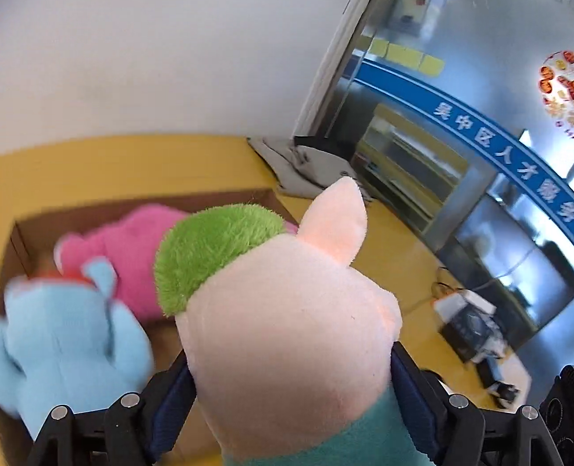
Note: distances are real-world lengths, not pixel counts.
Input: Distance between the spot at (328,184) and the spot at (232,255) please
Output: 69.7cm
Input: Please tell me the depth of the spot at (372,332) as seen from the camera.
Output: 9.2cm
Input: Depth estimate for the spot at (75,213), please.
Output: 32.7cm
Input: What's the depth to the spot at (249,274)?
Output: 9.5cm
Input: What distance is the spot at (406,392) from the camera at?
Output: 7.7cm
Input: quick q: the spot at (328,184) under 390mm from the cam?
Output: no
